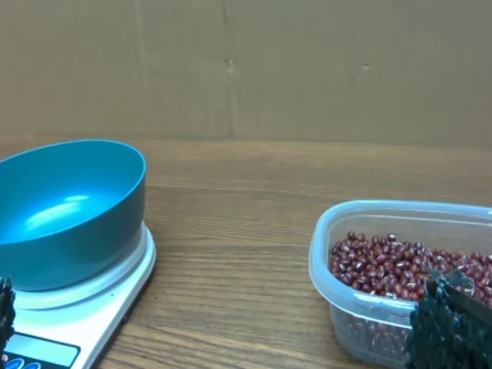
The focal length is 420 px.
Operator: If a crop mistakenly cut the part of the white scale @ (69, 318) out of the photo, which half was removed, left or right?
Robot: Left.
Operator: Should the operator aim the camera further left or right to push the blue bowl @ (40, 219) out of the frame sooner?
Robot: Right.
